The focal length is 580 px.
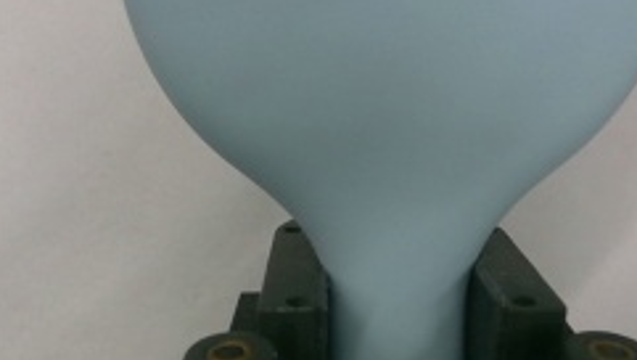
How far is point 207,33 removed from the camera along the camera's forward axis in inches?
2.65

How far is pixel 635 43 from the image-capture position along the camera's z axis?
0.065 m

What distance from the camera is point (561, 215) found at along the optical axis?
0.526ft

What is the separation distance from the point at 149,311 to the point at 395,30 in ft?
0.421

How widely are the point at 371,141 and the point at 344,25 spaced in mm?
14

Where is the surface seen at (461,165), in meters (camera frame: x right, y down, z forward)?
(0.017, -0.002, 0.070)

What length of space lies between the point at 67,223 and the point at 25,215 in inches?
0.55

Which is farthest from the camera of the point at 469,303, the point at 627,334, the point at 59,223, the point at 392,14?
the point at 59,223

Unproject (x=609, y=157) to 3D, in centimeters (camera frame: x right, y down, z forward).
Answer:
(8.4, -0.6, 16.4)

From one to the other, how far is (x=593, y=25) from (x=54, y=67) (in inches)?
6.83

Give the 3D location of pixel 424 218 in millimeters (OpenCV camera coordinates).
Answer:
(14, 5, 74)

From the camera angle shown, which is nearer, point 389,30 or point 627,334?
point 389,30

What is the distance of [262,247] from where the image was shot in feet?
0.546

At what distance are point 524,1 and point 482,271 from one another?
0.121 ft

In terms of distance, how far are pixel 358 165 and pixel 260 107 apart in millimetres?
14

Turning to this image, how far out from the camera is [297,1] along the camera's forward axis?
0.206 feet

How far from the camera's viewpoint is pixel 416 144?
0.069 m

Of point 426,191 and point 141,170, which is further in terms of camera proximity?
point 141,170

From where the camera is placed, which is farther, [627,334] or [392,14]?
[627,334]

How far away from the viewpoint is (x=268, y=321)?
0.235ft

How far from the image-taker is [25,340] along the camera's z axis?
0.541ft

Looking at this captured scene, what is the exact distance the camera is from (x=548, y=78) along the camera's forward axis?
6.4 centimetres

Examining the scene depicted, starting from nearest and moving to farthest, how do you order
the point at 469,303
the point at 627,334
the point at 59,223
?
the point at 469,303, the point at 627,334, the point at 59,223
